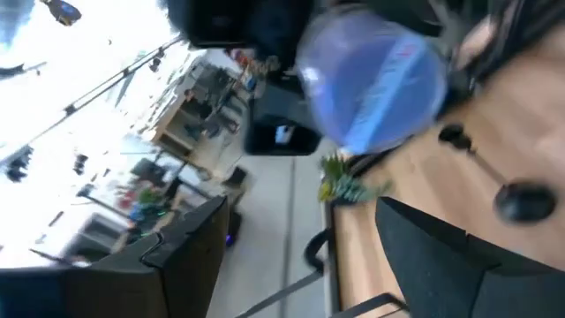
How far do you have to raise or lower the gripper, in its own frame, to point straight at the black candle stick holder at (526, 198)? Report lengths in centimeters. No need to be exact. down by 12
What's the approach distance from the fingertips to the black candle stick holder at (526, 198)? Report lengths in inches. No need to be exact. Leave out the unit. 10
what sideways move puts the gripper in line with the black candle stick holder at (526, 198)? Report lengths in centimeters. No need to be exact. right by 32
